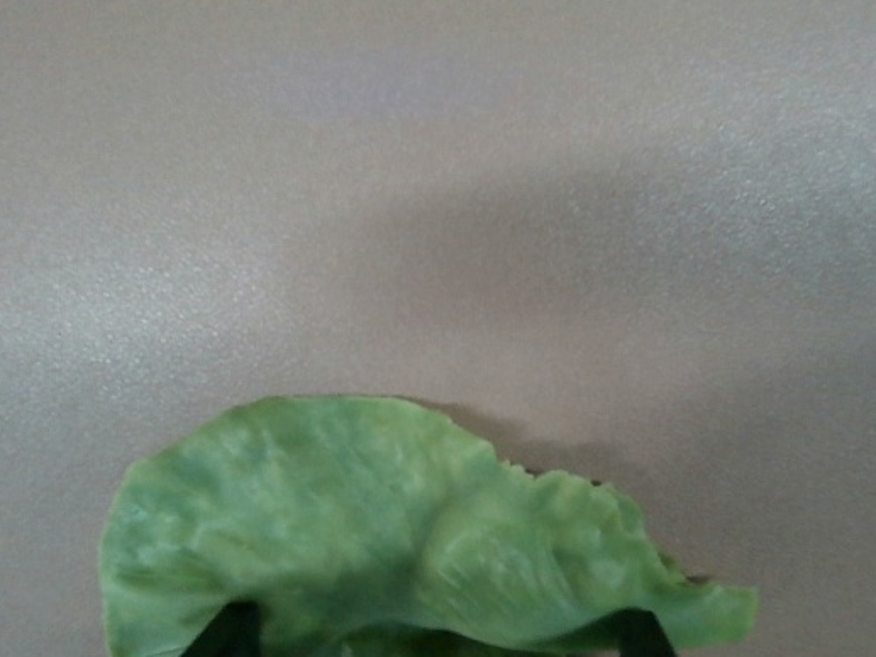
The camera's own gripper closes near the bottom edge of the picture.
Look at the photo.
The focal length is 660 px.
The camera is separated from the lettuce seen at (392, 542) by 14 cm.
